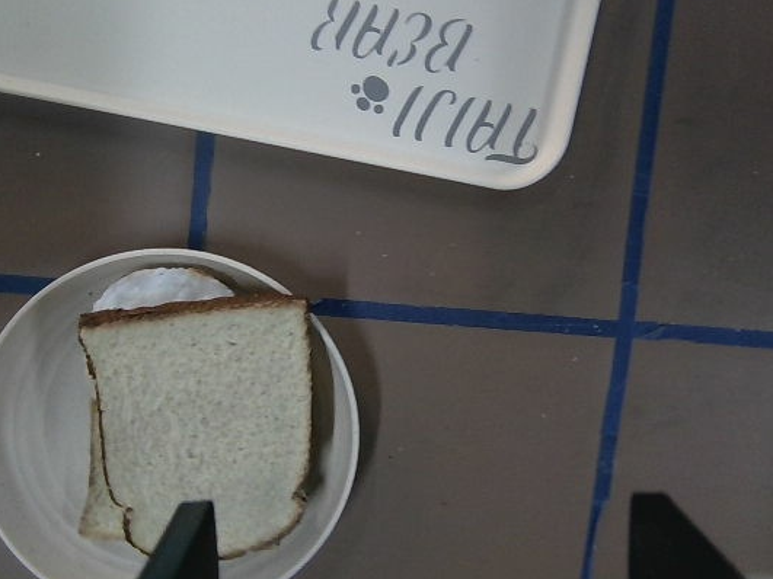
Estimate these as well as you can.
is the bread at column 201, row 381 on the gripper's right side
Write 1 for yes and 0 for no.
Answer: 0
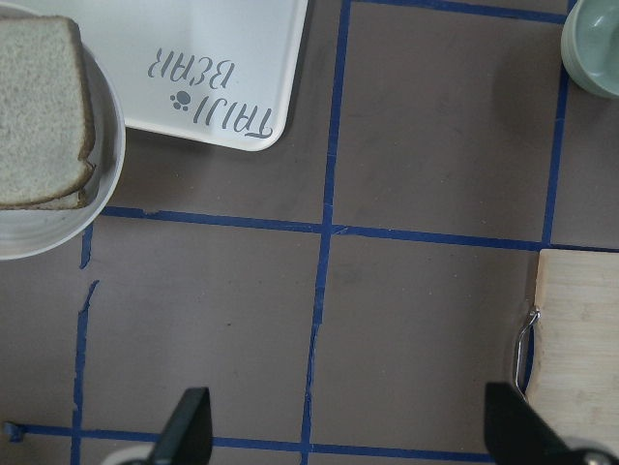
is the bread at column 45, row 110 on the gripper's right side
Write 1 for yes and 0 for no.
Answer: 0
